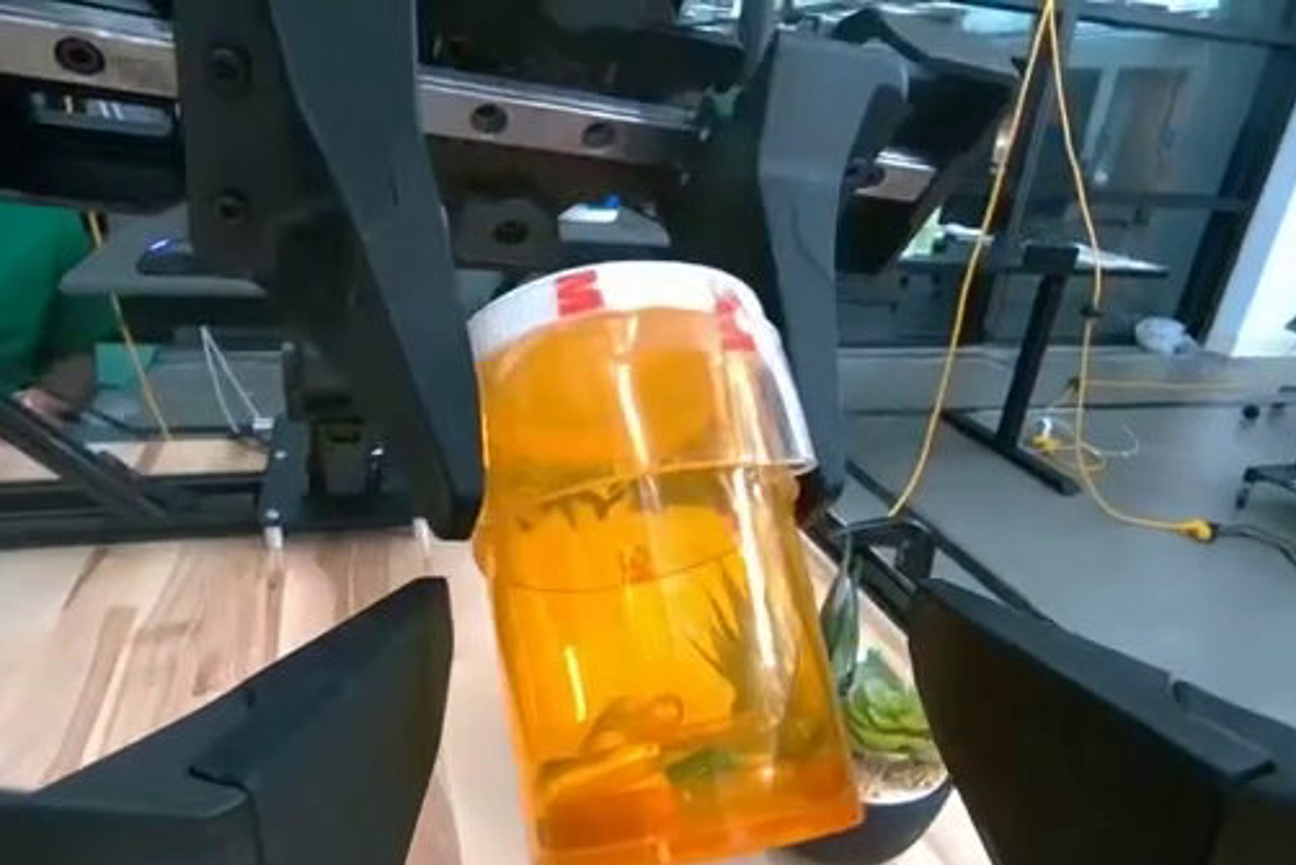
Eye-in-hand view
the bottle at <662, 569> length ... 6.7 cm
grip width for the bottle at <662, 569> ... 3.8 cm
